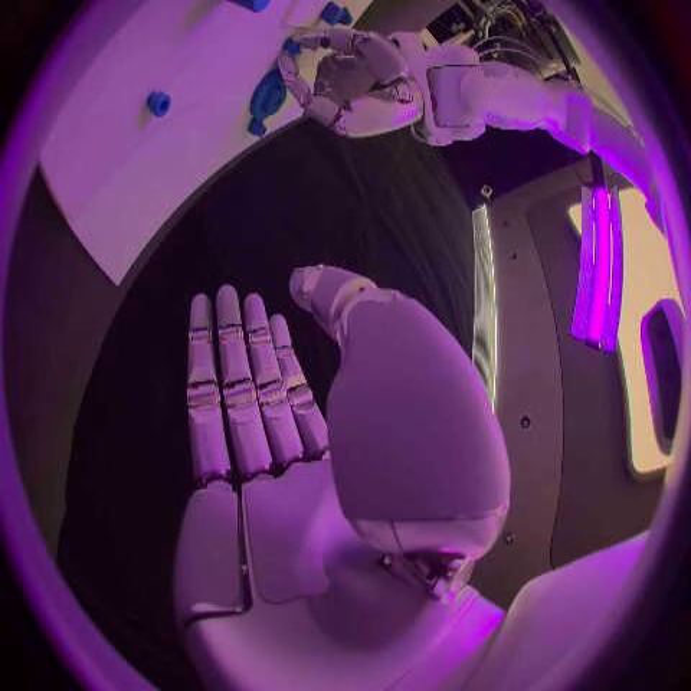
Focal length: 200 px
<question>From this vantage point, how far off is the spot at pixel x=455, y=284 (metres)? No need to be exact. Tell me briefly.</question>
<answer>Roughly 1.5 m.</answer>
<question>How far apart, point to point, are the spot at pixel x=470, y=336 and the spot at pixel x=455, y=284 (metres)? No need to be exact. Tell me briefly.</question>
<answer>Just about 0.5 m.</answer>
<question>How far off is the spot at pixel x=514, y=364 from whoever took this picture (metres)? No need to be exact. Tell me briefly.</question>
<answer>Roughly 1.3 m from the viewpoint.</answer>
